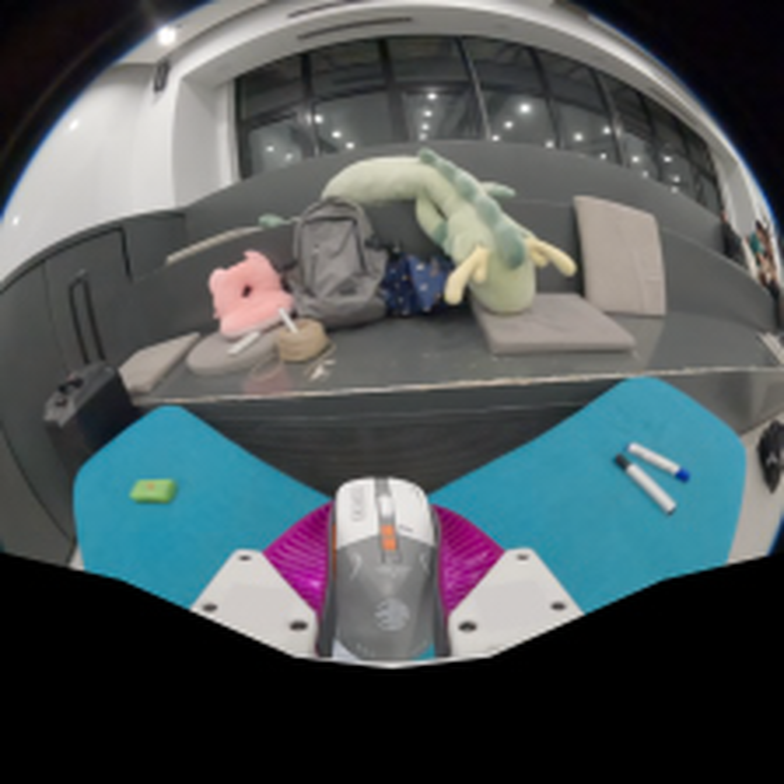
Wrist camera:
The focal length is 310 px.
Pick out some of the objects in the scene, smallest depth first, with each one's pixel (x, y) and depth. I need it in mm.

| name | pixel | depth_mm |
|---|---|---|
| green eraser | [148, 491] | 386 |
| green dragon plush toy | [495, 257] | 724 |
| gray seat cushion | [554, 323] | 778 |
| gray seat cushion | [621, 250] | 847 |
| gray seat cushion | [211, 355] | 876 |
| gray seat cushion | [148, 365] | 904 |
| gray backpack | [341, 264] | 919 |
| dark blue patterned bag | [411, 285] | 939 |
| pink plush pillow | [250, 295] | 1048 |

